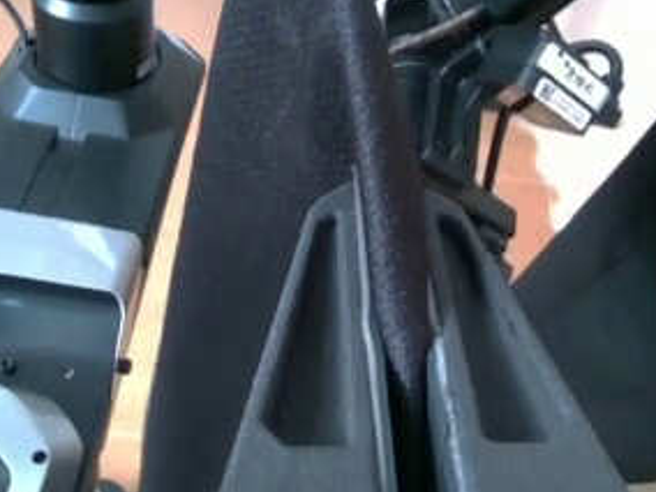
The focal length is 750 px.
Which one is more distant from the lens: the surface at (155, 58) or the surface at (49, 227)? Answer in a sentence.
The surface at (155, 58) is further away.
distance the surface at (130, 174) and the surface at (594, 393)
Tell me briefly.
Roughly 0.438 meters.
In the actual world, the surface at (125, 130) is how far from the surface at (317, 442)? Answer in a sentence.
They're about 0.481 meters apart.
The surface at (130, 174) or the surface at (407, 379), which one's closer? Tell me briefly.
Should be the surface at (407, 379).
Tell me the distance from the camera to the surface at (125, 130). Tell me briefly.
0.536 meters or so.
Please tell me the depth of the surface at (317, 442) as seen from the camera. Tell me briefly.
Depth: 0.089 meters.
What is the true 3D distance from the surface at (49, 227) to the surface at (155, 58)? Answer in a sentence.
That's roughly 0.167 meters.
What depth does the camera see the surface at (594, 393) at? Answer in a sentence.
It's about 0.657 meters away.
